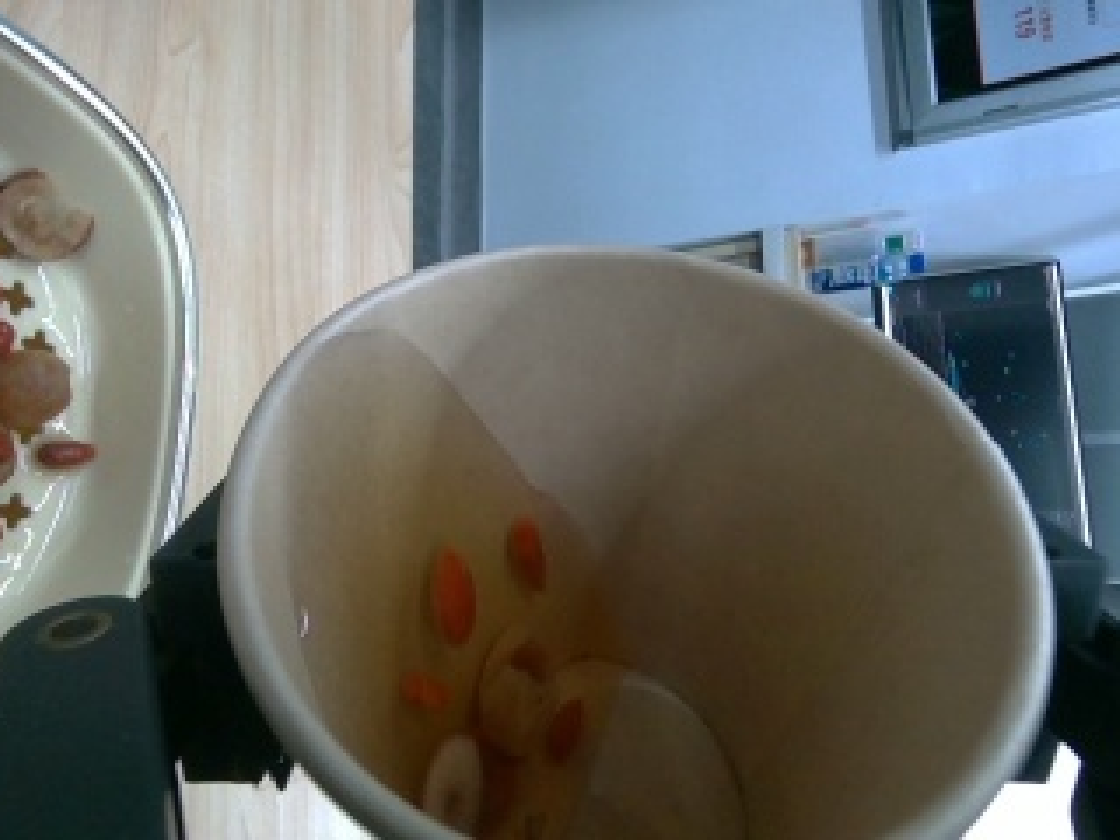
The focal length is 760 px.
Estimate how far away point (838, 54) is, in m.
1.376
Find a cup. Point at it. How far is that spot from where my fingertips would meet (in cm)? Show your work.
Where the fingertips would meet: at (583, 464), depth ≈ 11.2 cm
Cup: at (764, 456), depth ≈ 10.2 cm
Forward = object depth - fingertip depth = 10.2 - 11.2 = -1.0 cm
Right of the fingertips ≈ 2.3 cm
Down from the fingertips ≈ -0.2 cm
Total distance = √(forward² + right² + down²) = √((-1.0)² + 2.3² + (-0.2)²) = 2.5 cm
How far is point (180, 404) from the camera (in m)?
0.173
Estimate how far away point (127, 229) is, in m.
0.172
